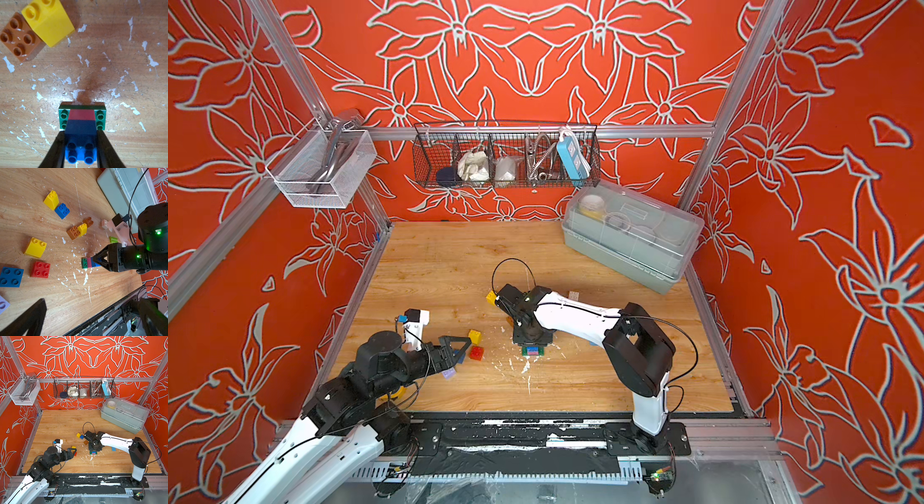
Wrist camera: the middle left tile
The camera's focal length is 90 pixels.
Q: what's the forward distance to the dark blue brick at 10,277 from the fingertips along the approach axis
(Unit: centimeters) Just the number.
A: 6.6
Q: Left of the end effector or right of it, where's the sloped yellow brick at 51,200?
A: left
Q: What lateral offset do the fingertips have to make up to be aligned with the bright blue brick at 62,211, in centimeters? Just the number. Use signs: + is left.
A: 8.6
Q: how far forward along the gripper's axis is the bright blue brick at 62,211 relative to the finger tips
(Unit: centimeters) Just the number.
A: 23.8
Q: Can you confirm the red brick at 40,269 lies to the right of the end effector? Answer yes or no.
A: no
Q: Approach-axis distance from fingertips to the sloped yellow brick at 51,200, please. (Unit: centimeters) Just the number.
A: 21.8
